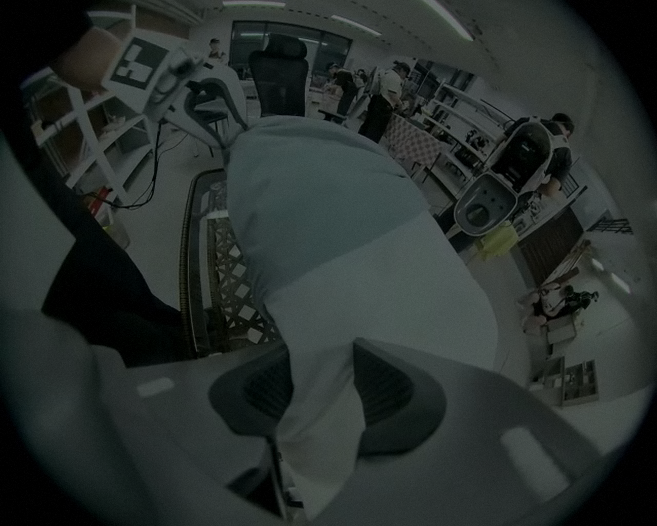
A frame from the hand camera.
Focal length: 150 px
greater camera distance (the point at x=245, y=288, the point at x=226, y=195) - the point at x=226, y=195
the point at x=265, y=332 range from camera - 0.224 m
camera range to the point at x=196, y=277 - 0.225 m
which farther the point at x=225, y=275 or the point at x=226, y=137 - the point at x=225, y=275
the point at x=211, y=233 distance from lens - 0.270 m
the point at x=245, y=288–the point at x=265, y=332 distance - 0.082 m
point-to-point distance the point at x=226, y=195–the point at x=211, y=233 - 0.115 m
